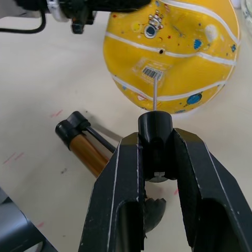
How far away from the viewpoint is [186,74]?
0.212 meters

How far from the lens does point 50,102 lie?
14.35 inches

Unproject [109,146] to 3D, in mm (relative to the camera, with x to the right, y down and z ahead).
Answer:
(-22, 27, 282)

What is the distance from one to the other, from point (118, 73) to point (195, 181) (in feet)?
0.740

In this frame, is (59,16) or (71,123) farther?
(71,123)

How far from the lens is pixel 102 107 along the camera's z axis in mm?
340

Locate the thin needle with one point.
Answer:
(155, 93)

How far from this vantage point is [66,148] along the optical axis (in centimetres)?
31.0

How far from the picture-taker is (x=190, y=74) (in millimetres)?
210

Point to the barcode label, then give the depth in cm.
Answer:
(149, 72), 25.9 cm

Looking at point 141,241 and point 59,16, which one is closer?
point 141,241

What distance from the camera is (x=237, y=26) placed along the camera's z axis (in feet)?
0.686

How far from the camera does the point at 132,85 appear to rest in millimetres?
255

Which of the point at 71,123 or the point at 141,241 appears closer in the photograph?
the point at 141,241

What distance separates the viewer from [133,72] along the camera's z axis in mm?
264

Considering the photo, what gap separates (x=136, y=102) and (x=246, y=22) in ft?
0.928

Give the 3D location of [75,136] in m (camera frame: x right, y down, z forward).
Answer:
(-0.070, 0.014, 0.290)

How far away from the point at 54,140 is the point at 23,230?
0.761ft

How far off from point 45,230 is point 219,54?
0.282m
